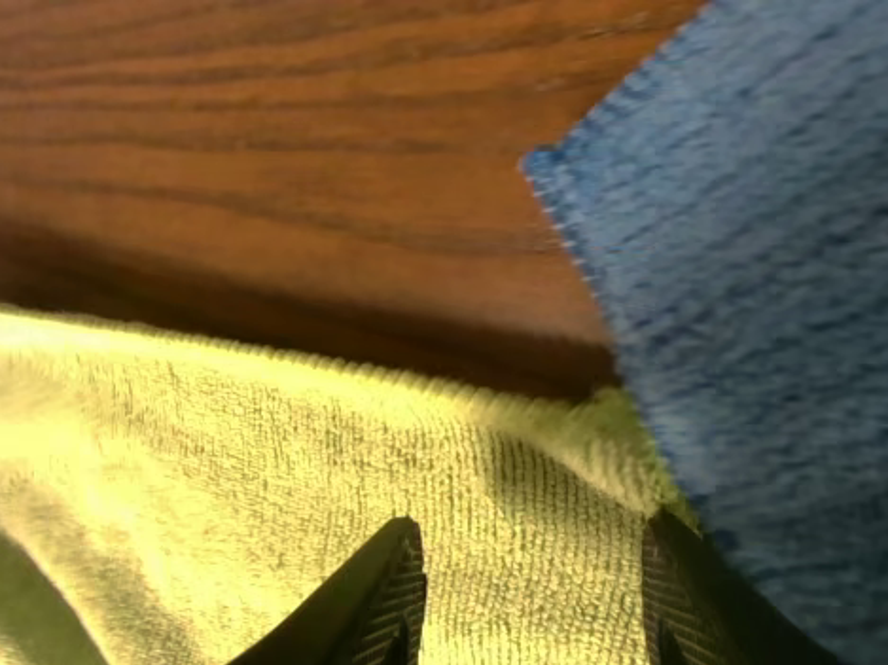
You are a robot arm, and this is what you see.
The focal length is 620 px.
pre-approach gripper alignment for the blue cloth at (839, 196): 1.4 in to the right, 2.2 in up
